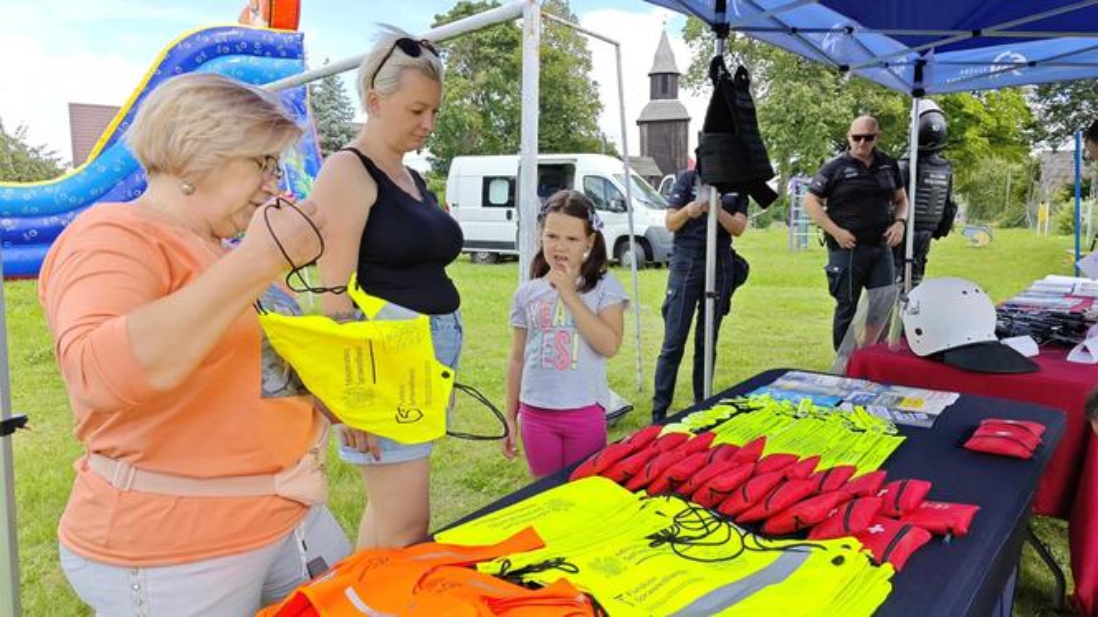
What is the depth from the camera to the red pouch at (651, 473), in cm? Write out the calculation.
Edges: (627, 488), (679, 452)
True span across the line of sight ~ 12.6 cm
Span in pixels = sqrt((679 - 627)**2 + (488 - 452)**2) = 63 px
Focal length ~ 710 px
Distance = focal length * true span / span in pixels = 710 * 12.6 / 63 = 142.0 cm
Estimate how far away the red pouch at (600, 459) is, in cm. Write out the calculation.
Edges: (571, 480), (629, 444)
True span across the line of sight ~ 14.1 cm
Span in pixels = sqrt((629 - 571)**2 + (480 - 444)**2) = 68 px
Distance = focal length * true span / span in pixels = 710 * 14.1 / 68 = 147.2 cm
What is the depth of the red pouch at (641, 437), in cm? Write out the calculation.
Edges: (631, 445), (661, 426)
True span across the line of sight ~ 8.1 cm
Span in pixels = sqrt((661 - 631)**2 + (445 - 426)**2) = 36 px
Distance = focal length * true span / span in pixels = 710 * 8.1 / 36 = 159.8 cm
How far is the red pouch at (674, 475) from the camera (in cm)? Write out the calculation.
Edges: (648, 493), (710, 452)
True span across the line of sight ~ 14.4 cm
Span in pixels = sqrt((710 - 648)**2 + (493 - 452)**2) = 74 px
Distance = focal length * true span / span in pixels = 710 * 14.4 / 74 = 138.2 cm
